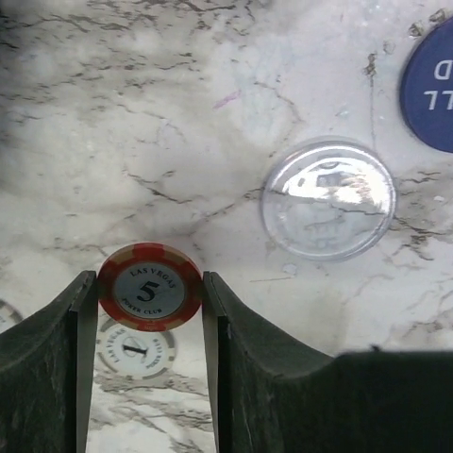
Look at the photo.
Robot, how far are your fingertips from the red chip seen at column 150, row 278? 0.3 cm
